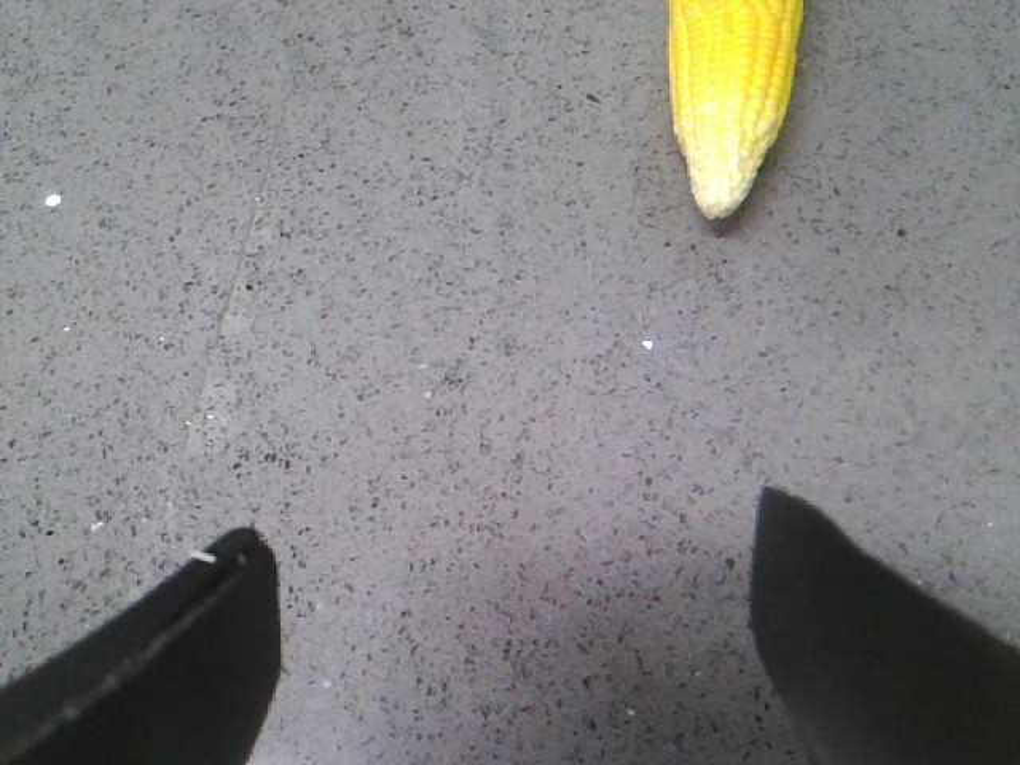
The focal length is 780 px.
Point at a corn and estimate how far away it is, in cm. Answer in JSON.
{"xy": [730, 47], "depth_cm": 27.6}
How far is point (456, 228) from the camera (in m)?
0.294
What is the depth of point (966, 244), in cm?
28.5
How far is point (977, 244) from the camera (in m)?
0.285
